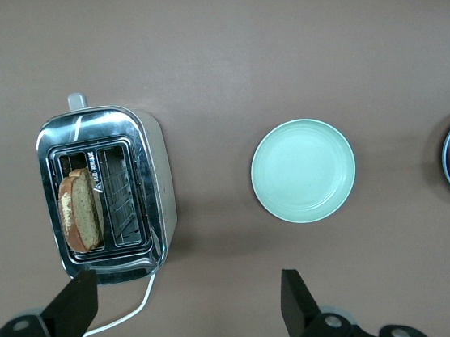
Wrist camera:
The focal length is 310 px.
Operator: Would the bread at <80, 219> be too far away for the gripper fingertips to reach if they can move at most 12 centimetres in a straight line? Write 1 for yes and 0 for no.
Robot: 1
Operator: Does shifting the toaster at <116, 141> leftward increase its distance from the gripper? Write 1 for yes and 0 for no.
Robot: 1
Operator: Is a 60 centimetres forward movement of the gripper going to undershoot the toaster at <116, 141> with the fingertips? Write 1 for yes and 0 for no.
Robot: 0
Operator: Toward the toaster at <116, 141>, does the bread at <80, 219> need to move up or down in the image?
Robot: Up.
